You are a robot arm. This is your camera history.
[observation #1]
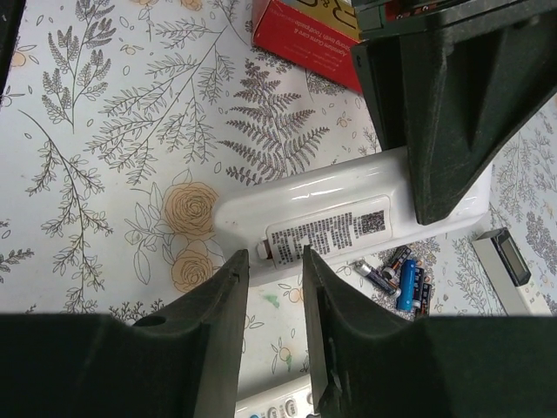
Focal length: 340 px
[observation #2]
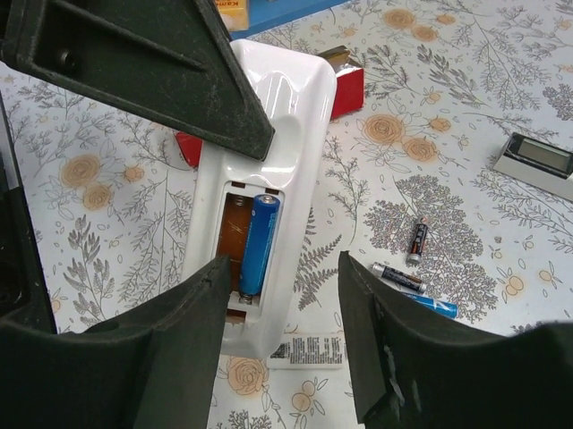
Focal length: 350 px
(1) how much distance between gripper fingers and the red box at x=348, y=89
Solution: 9.5 inches
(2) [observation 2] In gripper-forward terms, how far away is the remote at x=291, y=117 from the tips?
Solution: 1.3 inches
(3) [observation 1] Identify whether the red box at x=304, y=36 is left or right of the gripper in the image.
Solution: right
